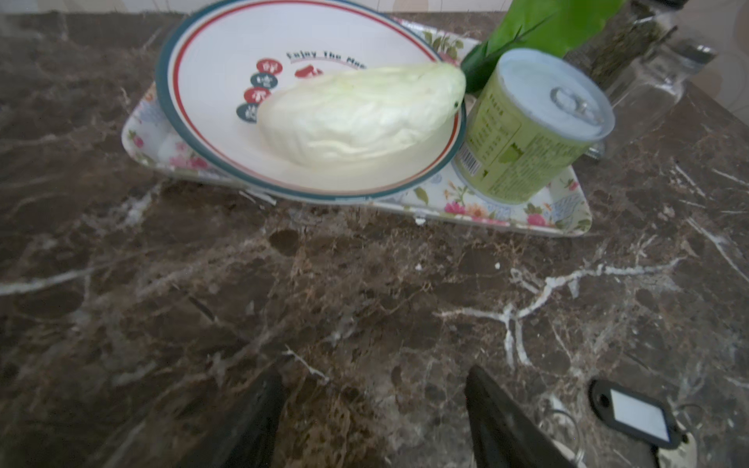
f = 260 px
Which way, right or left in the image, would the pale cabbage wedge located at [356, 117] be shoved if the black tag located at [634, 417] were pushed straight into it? left
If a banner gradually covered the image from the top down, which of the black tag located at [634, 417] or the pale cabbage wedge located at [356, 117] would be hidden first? the pale cabbage wedge
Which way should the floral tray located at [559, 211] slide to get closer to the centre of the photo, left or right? left
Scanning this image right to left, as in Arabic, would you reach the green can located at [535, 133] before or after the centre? before
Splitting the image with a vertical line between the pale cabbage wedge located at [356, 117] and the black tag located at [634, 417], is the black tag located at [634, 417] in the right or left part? right
